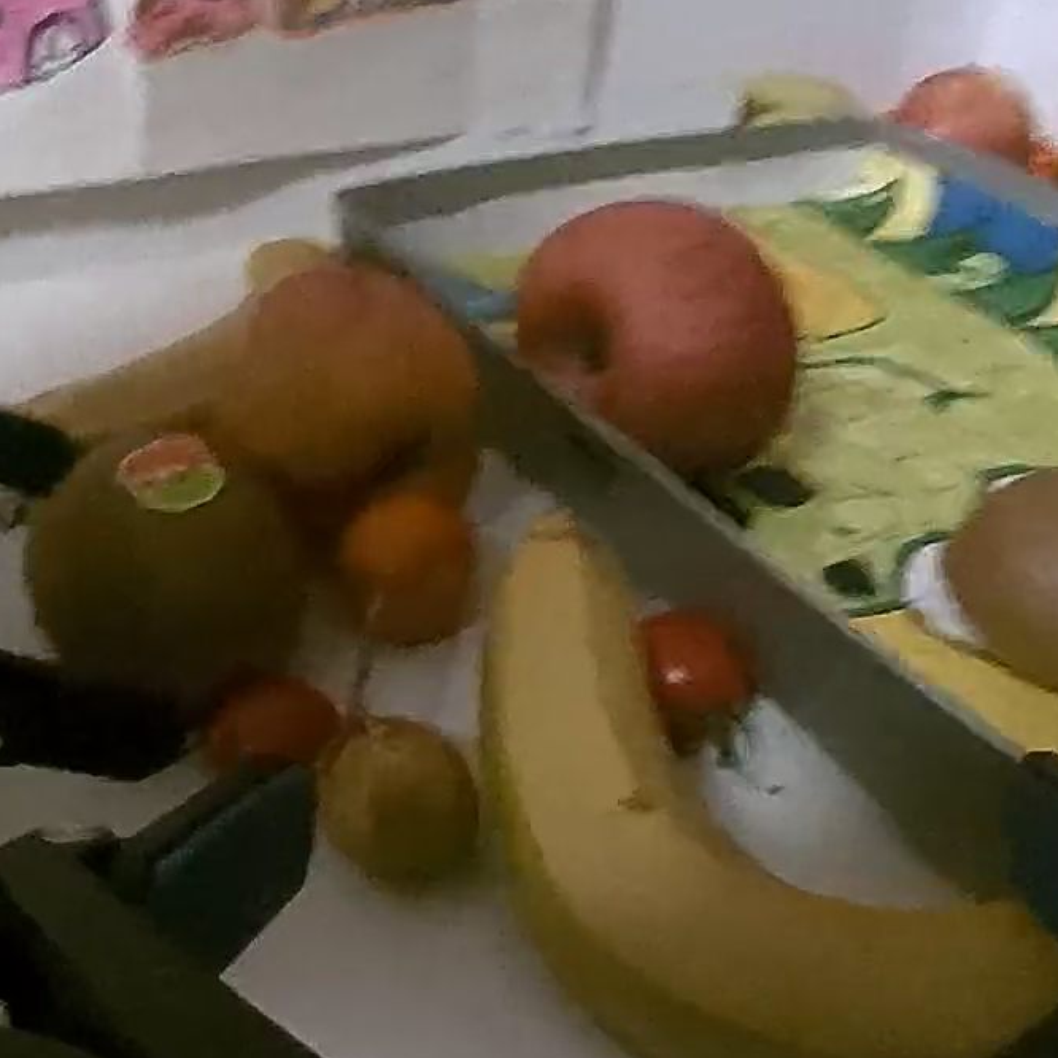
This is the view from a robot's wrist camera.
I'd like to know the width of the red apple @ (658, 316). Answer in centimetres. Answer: 7.2 cm
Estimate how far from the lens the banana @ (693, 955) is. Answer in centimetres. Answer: 15.7 cm
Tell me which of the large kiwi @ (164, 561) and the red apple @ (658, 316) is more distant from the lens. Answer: the red apple
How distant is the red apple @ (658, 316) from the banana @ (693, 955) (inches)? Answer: 5.9 in
